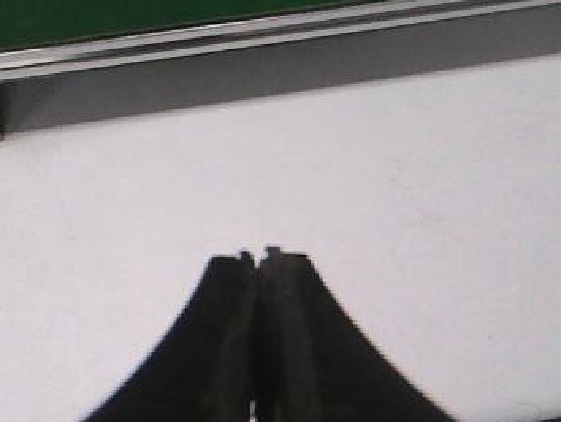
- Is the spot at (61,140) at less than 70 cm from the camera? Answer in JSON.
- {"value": true}
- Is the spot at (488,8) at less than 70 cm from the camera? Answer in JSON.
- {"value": true}
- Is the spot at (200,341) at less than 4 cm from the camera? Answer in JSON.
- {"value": false}
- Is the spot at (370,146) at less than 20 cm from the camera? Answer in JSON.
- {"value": false}
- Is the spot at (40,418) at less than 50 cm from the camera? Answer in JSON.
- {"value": true}
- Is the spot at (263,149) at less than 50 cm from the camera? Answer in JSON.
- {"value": true}
